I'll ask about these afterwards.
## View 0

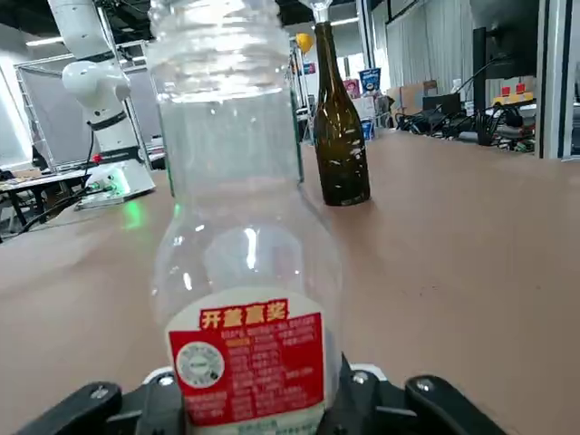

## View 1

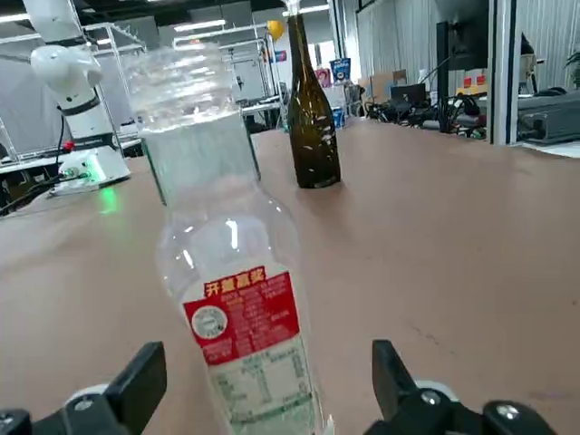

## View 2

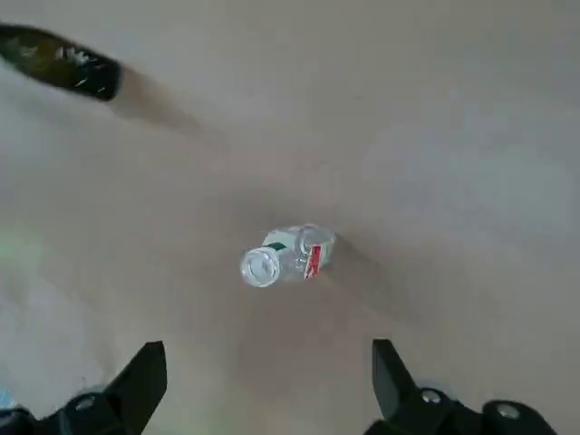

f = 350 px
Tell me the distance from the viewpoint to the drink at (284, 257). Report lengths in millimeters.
~396 millimeters
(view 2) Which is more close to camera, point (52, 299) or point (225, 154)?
point (225, 154)
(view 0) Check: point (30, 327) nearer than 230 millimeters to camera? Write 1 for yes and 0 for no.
0
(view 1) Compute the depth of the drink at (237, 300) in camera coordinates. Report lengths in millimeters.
~127 millimeters
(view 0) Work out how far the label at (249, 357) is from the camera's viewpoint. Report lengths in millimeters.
~89 millimeters
